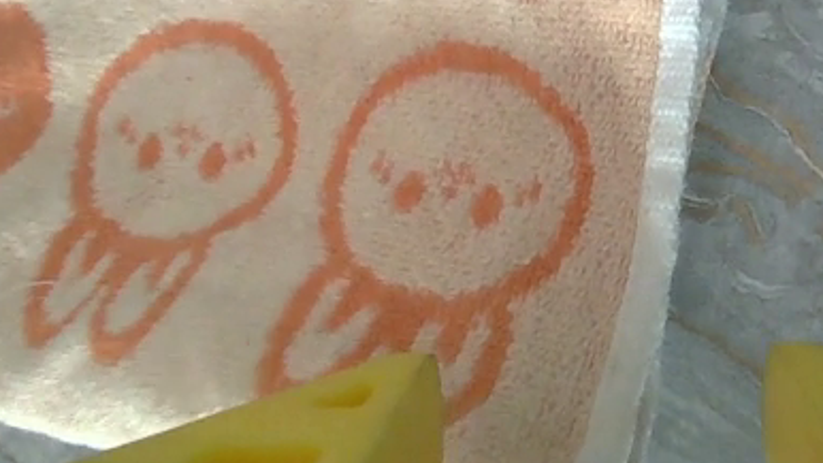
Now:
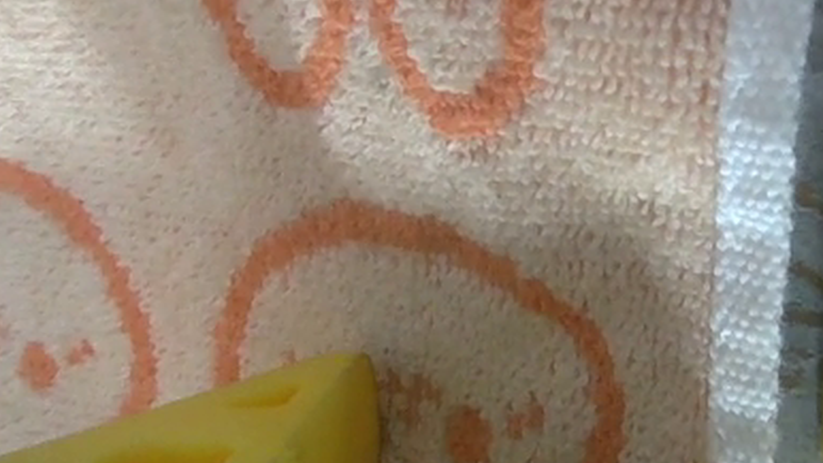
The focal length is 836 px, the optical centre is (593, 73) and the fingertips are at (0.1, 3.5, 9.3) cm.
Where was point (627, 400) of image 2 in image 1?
[595, 176]
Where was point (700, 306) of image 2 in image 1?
[646, 101]
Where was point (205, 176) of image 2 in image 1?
[358, 30]
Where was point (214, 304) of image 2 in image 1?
[342, 117]
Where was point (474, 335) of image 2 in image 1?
[506, 132]
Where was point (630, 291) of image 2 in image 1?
[606, 97]
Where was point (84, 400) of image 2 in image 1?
[237, 185]
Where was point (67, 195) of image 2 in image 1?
[265, 45]
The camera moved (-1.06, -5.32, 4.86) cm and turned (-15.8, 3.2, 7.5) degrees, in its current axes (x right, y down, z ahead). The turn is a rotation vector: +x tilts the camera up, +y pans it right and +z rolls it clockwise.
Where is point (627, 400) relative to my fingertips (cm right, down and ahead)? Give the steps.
Same point in image 1: (595, 176)
Lens distortion: small
Without the rotation = (595, 176) rotated by (15.8, -3.2, -7.5) degrees = (546, -54)
Shift in y = -54 − 400 = -454 px
Pixels from centre = -54 − 73 = -127 px
Depth = (focal length × move down − pixels from centre × move ahead) ÷ shift = (836 × (-5.32) − (-127) × 4.86) ÷ (-454) = (-4447.52 − (-617.22)) ÷ (-454) = -3830.3 ÷ (-454) = 8.4 cm
Right of the camera = (x − centre x) × depth ÷ focal length = (627 − 593) × 8.4 ÷ 836 = 0.3 cm
Down from the camera = (y − centre y) × depth ÷ focal length = (400 − 73) × 8.4 ÷ 836 = 3.3 cm
Offset = (right, down, depth) − fingertips = (0.3, 3.3, 8.4) − (0.1, 3.5, 9.3) = (0.2, -0.2, -0.9) cm
Would closing now pinch that exact spot? yes
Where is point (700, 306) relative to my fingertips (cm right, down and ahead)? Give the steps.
Same point in image 1: (646, 101)
Lens distortion: small
Without the rotation = (646, 101) rotated by (15.8, -3.2, -7.5) degrees = (588, -137)
Shift in y = -137 − 306 = -443 px
Pixels from centre = -137 − 73 = -210 px
Depth = (focal length × move down − pixels from centre × move ahead) ÷ shift = (836 × (-5.32) − (-210) × 4.86) ÷ (-443) = (-4447.52 − (-1020.6)) ÷ (-443) = -3426.92 ÷ (-443) = 7.7 cm
Right of the camera = (x − centre x) × depth ÷ focal length = (700 − 593) × 7.7 ÷ 836 = 1.0 cm
Down from the camera = (y − centre y) × depth ÷ focal length = (306 − 73) × 7.7 ÷ 836 = 2.1 cm
Offset = (right, down, depth) − fingertips = (1.0, 2.1, 7.7) − (0.1, 3.5, 9.3) = (0.9, -1.4, -1.6) cm
Would closing now pinch that exact spot? no
